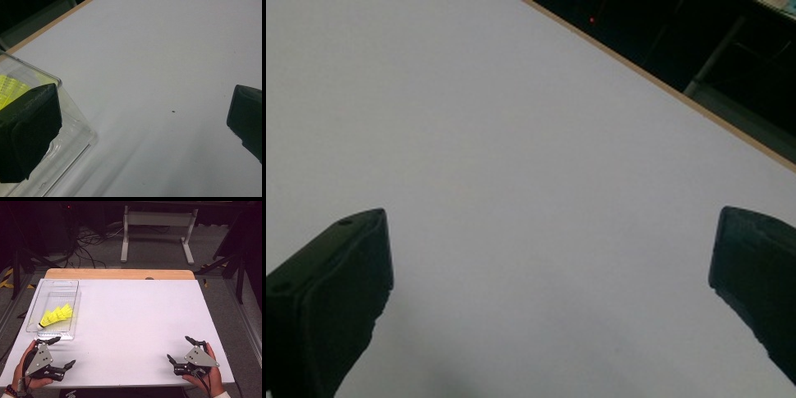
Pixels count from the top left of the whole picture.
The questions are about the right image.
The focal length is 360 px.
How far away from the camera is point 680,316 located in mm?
189

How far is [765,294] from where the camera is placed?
7.6 cm

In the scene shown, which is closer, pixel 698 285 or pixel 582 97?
pixel 698 285

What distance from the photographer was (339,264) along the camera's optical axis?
6.8cm

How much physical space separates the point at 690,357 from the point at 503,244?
10.5cm

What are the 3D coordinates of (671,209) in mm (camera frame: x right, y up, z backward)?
(99, -8, -257)

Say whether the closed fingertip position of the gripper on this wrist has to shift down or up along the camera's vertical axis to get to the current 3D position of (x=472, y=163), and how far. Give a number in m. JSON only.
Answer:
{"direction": "up", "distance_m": 0.030}

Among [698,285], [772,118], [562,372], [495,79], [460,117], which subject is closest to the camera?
[562,372]

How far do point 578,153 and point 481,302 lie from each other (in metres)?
0.148

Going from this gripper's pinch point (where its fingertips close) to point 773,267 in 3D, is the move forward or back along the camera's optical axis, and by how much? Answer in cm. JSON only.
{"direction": "back", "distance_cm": 3.8}

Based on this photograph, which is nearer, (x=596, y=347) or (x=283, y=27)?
(x=596, y=347)

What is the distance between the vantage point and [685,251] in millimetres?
229

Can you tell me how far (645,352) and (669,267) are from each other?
0.204ft

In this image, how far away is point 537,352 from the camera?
146 millimetres

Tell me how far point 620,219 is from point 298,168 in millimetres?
180

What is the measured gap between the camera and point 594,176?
0.251 meters

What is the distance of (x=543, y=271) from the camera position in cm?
17.7

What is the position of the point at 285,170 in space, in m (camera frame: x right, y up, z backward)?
(-0.115, 0.014, -0.163)

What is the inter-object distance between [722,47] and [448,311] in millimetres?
1710

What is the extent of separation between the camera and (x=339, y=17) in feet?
0.924

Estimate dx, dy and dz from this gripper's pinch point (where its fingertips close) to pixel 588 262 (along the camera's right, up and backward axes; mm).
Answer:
(25, -25, -79)

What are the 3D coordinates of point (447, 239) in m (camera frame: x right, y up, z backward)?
(-0.040, -0.019, -0.169)

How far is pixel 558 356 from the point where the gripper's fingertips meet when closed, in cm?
6.7

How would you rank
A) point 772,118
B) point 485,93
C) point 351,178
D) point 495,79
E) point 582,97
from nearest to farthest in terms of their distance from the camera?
1. point 351,178
2. point 485,93
3. point 495,79
4. point 582,97
5. point 772,118

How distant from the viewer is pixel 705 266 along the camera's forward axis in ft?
0.739

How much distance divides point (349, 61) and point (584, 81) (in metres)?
0.219
